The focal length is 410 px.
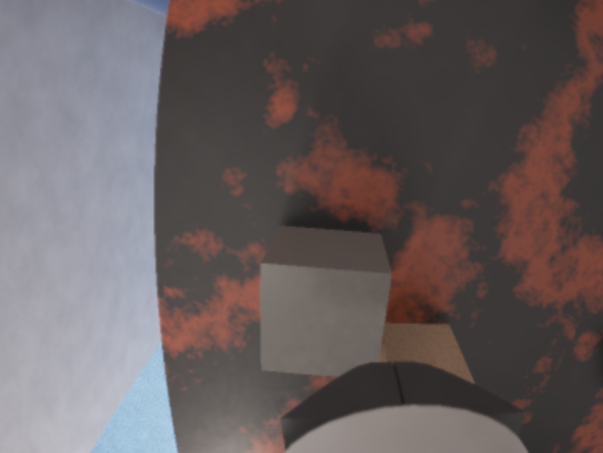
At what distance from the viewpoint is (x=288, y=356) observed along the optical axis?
0.572 feet

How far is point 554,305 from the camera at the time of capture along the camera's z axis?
21.0cm

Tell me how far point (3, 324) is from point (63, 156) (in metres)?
0.284

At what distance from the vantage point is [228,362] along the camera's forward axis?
0.241 meters

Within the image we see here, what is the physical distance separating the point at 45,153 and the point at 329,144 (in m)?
0.555

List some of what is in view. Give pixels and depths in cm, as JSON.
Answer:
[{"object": "block", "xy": [322, 301], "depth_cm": 16.5}]

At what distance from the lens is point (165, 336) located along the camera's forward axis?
0.789 ft

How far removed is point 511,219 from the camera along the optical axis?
0.652ft

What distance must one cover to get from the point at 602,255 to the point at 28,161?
26.68 inches

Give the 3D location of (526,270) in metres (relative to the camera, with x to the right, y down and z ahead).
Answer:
(0.126, 0.023, 0.206)

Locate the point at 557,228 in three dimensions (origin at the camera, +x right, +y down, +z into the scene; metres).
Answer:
(0.141, -0.001, 0.197)

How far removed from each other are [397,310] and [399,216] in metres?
0.054

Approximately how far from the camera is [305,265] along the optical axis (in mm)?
163

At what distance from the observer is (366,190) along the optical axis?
0.203 metres

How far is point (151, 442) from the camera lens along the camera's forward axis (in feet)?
4.650
